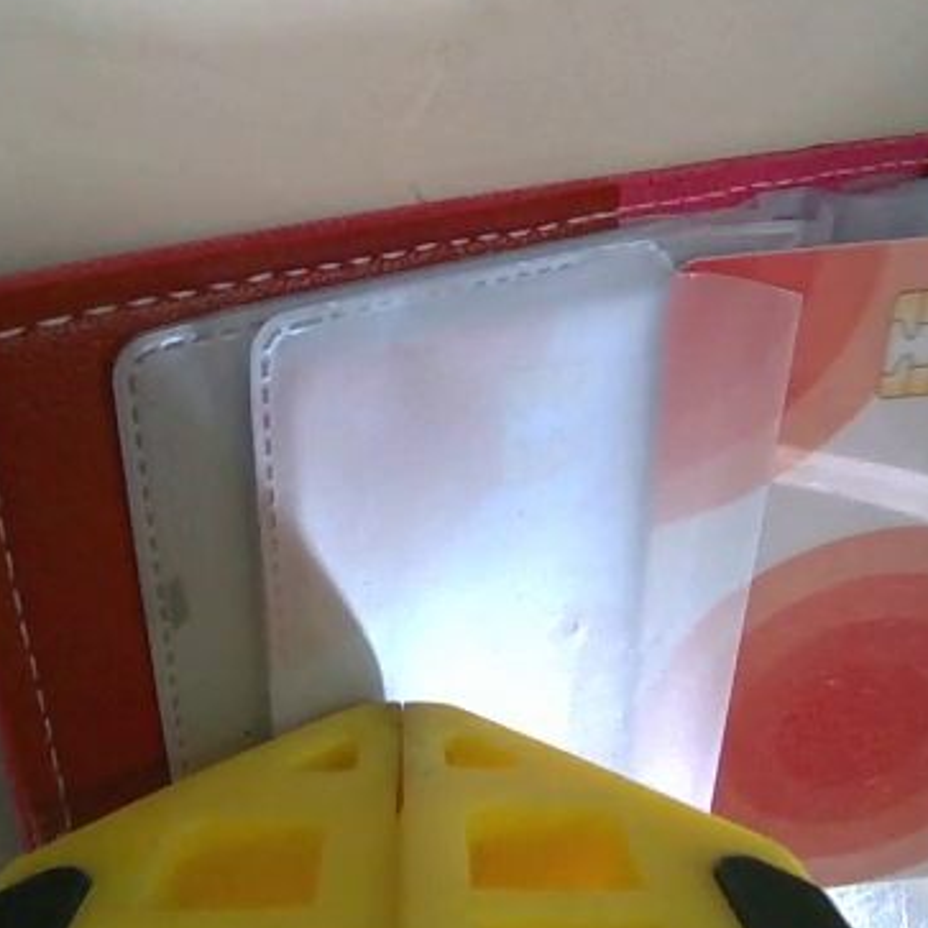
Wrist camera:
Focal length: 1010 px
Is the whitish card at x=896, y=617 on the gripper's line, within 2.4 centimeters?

Nope

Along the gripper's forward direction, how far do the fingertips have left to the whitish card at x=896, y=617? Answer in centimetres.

2.1 centimeters

